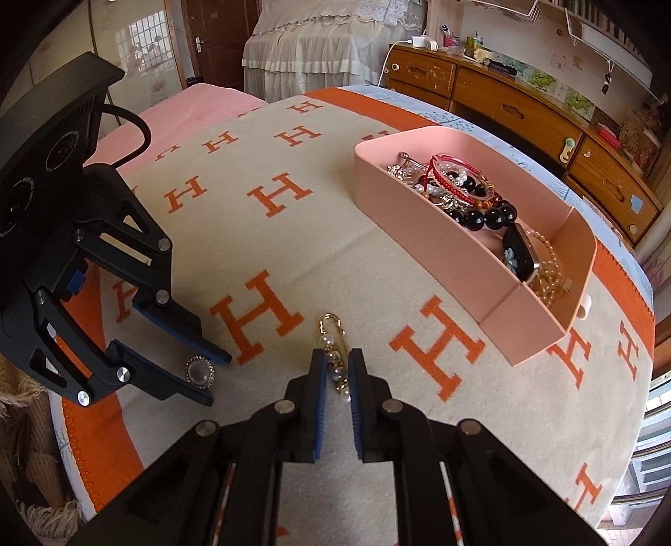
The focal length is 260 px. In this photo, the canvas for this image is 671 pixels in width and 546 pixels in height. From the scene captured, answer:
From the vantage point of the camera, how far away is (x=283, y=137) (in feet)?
0.881

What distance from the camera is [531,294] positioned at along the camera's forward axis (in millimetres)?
94

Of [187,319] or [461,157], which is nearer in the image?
[187,319]

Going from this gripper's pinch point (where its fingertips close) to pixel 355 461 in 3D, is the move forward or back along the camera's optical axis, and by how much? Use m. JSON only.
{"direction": "back", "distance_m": 0.025}

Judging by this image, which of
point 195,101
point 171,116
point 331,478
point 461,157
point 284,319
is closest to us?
point 331,478

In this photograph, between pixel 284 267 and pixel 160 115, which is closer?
pixel 284 267

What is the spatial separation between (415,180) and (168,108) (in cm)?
151.6

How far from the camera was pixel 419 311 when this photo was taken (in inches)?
5.73

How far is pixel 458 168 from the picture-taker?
19.0 cm

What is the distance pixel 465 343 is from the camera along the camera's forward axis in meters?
0.133

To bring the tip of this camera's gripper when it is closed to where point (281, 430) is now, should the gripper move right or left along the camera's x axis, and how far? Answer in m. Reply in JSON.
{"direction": "left", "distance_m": 0.018}

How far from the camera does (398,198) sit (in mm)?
146

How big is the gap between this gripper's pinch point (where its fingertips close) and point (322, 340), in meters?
0.015

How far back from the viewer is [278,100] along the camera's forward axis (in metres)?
1.360

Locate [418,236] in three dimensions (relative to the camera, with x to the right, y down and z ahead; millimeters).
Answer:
(51, -33, 150)

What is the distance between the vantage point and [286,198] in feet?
0.662

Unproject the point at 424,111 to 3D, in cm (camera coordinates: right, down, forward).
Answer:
(14.5, -29.4, 32.9)

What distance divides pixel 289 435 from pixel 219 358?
69mm

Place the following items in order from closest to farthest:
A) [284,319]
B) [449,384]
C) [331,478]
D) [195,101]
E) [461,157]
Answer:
[331,478]
[449,384]
[284,319]
[461,157]
[195,101]

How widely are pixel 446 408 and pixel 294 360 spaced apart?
8.5cm

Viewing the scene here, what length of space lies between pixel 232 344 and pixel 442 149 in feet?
0.793

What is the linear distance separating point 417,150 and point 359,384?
20.3 cm

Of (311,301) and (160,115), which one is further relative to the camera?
(160,115)

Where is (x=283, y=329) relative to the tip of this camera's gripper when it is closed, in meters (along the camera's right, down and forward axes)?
(-0.031, -0.014, 0.012)

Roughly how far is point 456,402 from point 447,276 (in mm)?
74

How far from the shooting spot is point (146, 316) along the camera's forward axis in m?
0.103

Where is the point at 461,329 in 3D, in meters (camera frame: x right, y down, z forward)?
(0.074, 0.024, 0.138)
